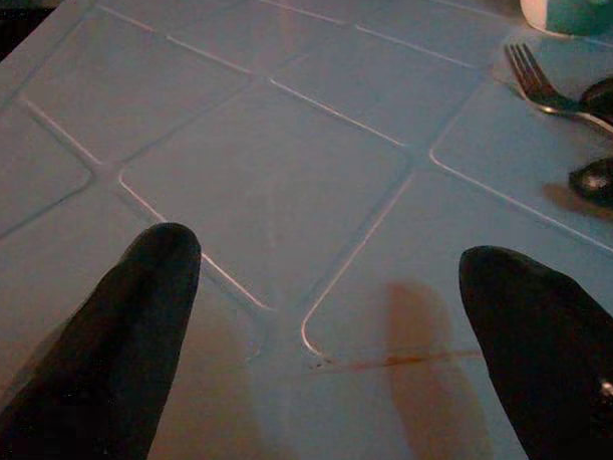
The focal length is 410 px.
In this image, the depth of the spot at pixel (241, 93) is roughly 22.5 centimeters.
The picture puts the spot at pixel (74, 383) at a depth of 5.5 centimeters.
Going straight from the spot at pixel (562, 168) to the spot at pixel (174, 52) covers 23.3 centimeters.
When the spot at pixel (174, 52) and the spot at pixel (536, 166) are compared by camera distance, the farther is the spot at pixel (174, 52).
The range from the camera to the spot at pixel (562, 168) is 18.2 centimeters.
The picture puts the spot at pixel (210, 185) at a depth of 17.0 centimeters.
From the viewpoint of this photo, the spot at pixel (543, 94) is 22.4 centimeters away.
